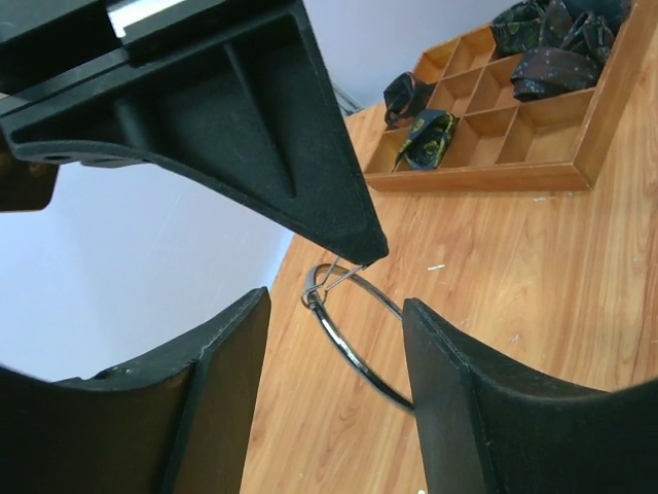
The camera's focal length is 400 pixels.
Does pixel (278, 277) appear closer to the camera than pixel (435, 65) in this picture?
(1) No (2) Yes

1

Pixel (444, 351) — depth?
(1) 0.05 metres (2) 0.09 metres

2

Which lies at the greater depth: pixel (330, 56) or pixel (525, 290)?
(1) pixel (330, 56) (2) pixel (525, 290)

1

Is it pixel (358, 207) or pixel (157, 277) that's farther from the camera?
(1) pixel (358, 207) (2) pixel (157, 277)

2

